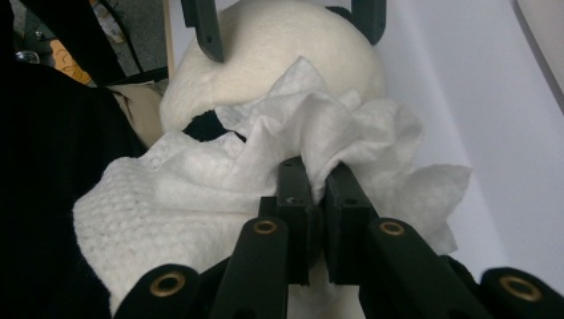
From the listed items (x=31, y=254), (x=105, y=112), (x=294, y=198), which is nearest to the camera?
(x=294, y=198)

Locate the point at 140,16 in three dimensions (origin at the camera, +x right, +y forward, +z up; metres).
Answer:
(-0.580, 1.177, 0.588)

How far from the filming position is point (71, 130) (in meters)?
0.289

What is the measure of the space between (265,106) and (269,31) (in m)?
0.073

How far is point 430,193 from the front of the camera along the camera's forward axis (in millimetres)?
106

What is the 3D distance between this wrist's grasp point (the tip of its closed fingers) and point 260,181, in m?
0.018

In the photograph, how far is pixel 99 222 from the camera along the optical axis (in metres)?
0.118

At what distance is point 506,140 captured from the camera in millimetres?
226

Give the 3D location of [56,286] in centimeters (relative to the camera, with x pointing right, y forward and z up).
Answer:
(-20.8, 26.5, -11.7)

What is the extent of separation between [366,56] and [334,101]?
81mm

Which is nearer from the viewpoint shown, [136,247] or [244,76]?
[136,247]

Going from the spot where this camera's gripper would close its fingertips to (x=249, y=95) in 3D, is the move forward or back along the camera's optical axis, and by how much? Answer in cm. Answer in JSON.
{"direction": "forward", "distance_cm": 4.7}

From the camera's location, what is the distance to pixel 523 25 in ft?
0.839

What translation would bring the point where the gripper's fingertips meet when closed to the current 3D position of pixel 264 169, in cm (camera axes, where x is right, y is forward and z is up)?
(-1.6, 0.2, 0.3)

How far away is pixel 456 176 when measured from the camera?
105 millimetres

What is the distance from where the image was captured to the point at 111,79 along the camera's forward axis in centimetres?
54.2

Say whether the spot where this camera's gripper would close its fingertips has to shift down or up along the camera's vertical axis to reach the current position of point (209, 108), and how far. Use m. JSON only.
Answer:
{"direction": "up", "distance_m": 0.036}

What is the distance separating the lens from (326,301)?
0.313 feet

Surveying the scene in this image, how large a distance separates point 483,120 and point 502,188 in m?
0.056

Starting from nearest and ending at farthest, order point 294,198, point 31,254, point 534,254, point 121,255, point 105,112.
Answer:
1. point 294,198
2. point 121,255
3. point 534,254
4. point 31,254
5. point 105,112

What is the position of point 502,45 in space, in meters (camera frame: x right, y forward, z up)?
(0.194, 0.253, 0.101)

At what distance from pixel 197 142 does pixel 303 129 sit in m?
0.067

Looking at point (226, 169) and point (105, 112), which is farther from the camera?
point (105, 112)

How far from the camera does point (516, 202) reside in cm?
21.1

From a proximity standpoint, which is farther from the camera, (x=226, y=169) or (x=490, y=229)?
(x=490, y=229)

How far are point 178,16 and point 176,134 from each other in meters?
0.187

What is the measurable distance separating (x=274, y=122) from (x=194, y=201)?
45 millimetres
